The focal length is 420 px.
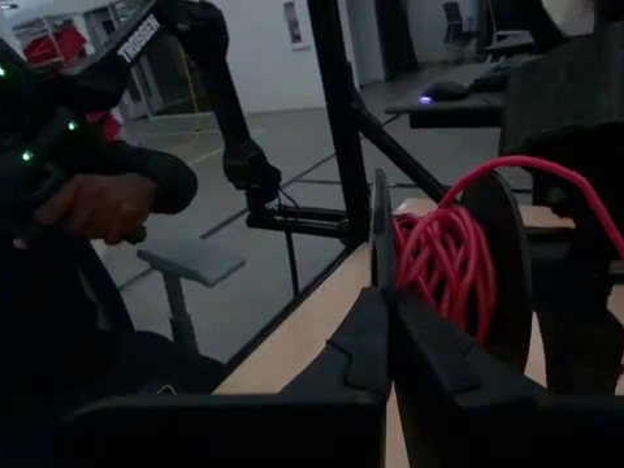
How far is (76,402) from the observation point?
2.154 feet

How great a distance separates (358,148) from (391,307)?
59.9cm

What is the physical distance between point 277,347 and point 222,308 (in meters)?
1.654

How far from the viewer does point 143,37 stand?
1.822 ft

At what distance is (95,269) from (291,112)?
5105 millimetres

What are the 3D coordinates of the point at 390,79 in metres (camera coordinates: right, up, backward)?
(1.063, 2.065, -5.589)

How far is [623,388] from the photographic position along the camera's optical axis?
14.75 inches

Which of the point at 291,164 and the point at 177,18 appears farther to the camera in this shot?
the point at 291,164

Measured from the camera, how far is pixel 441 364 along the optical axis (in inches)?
2.50

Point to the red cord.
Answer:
(446,265)

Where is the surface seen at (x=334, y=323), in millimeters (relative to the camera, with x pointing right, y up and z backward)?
(31, -118, -558)

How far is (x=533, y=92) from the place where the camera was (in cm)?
14.1

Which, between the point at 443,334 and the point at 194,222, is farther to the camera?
the point at 194,222

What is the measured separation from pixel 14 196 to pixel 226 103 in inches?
16.51

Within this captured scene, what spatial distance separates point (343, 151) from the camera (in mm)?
673

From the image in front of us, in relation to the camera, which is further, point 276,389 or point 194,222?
point 194,222

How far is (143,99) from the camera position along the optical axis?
5818 mm

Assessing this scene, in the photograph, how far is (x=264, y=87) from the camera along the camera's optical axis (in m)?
5.779
